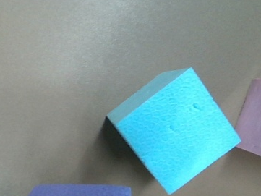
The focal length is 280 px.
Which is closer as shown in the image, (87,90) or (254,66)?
(87,90)

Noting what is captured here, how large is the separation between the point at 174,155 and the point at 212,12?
12.7 cm

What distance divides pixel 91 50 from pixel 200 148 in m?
0.112

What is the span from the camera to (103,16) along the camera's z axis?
22.7cm

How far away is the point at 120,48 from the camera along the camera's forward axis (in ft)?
0.755

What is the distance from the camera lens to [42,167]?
0.734ft

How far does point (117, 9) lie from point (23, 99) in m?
0.103

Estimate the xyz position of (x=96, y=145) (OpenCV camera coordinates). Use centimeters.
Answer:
(-2.9, 4.0, 22.9)

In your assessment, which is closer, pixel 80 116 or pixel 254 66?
pixel 80 116

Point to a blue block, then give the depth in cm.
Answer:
[173, 130], 17.9 cm

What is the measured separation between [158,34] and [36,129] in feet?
0.413

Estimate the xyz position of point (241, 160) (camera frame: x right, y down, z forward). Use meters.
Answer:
(0.098, 0.056, 0.255)

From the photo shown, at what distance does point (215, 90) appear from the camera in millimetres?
247

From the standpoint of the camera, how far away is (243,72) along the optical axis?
25.0 centimetres

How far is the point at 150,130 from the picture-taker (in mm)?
177

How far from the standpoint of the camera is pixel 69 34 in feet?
0.731

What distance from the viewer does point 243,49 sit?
0.814 ft

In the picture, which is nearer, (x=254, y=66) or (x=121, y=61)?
(x=121, y=61)
